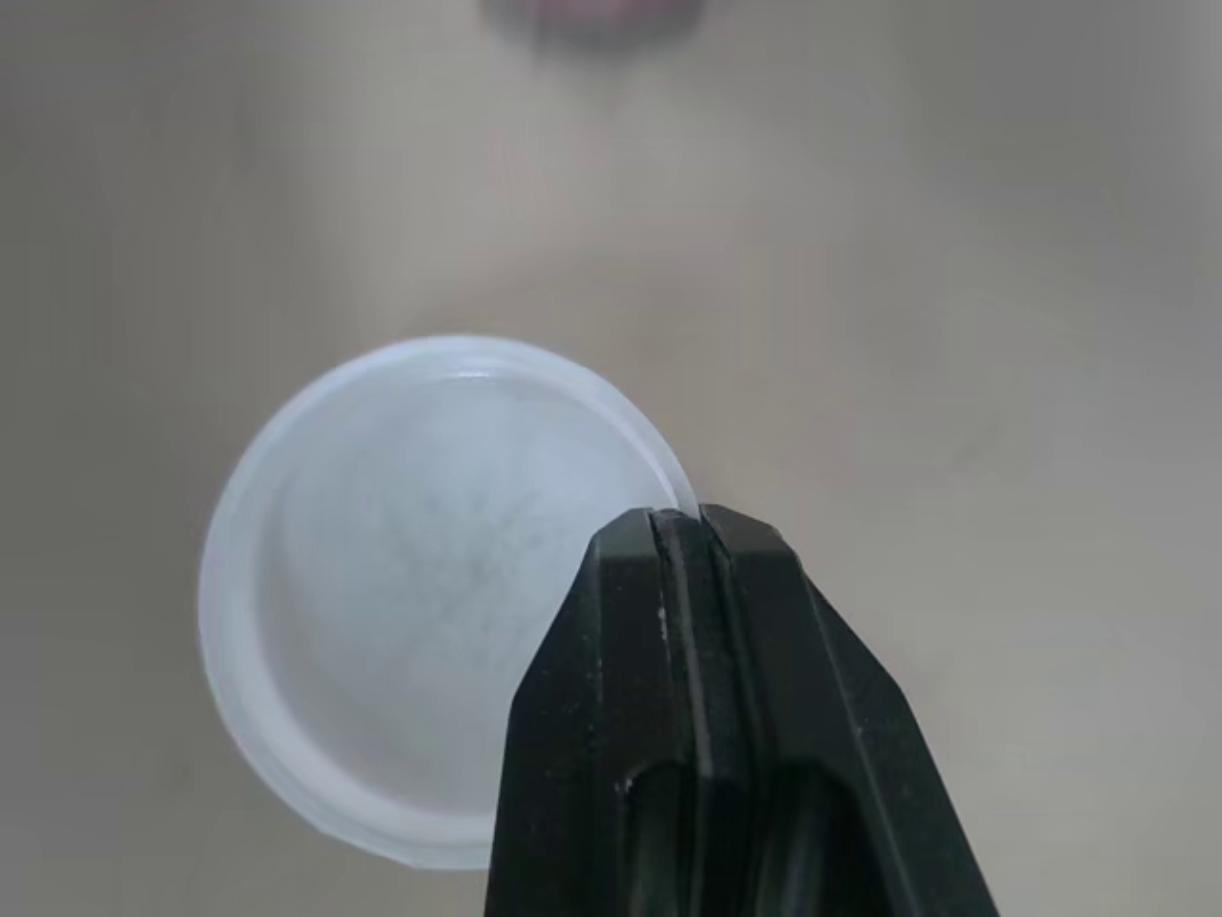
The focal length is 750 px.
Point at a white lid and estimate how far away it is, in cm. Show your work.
Pixel: (405, 520)
Endpoints: (282, 799), (547, 352)
Apparent size = √((547 − 282)² + (799 − 352)²) = 520 px
Real size ≈ 6.9 cm
Distance from the camera = focal length × real size ÷ apparent size = 750 × 6.9 ÷ 520 = 10.0 cm
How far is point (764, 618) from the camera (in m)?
0.065
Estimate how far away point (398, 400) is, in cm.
10.8
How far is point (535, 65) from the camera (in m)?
0.137
